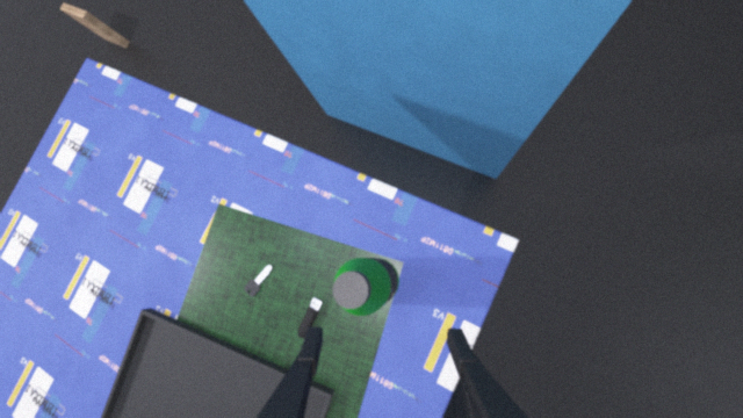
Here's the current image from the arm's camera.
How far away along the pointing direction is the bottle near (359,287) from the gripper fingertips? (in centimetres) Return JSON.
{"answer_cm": 9.3}
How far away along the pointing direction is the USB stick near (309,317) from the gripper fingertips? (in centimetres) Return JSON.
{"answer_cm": 19.4}
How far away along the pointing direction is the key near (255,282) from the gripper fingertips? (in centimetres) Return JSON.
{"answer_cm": 23.1}
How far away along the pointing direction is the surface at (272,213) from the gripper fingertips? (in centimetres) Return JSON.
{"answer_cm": 26.8}
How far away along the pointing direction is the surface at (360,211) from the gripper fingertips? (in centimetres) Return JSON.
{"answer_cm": 24.4}
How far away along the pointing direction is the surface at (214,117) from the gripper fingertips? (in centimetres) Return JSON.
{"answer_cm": 34.6}
